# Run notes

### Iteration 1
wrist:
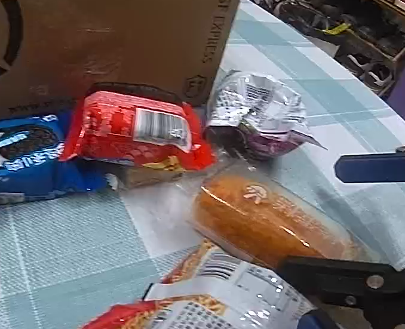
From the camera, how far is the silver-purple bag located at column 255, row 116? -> ~23.0 cm
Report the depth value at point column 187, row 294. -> ~13.1 cm
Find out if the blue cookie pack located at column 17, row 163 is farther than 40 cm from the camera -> No
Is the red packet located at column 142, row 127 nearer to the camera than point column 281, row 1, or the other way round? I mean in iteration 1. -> The red packet located at column 142, row 127

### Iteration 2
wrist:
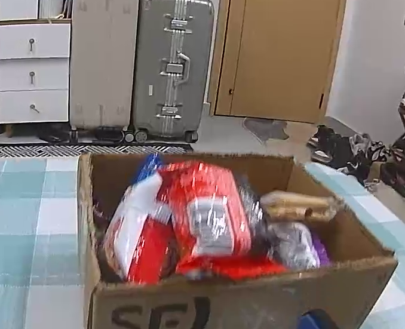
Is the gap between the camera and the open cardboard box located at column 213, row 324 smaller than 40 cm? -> Yes
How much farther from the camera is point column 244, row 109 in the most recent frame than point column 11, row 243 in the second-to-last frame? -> 237.9 cm
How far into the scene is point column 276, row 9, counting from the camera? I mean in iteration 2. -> ~231.3 cm
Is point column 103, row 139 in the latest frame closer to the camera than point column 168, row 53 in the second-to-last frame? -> No
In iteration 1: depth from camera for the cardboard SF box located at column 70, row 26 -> ~19.0 cm
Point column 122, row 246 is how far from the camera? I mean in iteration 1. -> ~18.4 cm
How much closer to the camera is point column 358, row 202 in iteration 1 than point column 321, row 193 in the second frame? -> 4.9 cm
